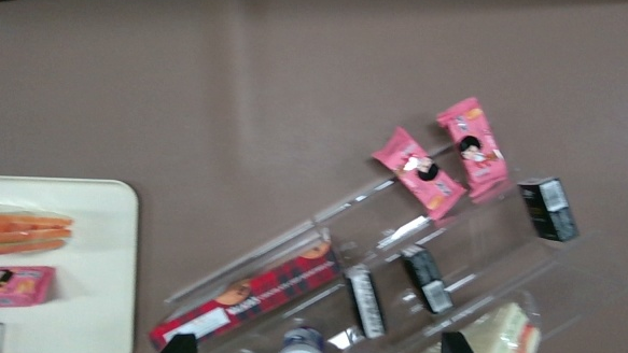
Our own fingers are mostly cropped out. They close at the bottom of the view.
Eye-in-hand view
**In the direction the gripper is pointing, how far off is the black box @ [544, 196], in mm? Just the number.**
320

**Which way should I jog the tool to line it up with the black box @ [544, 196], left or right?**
right

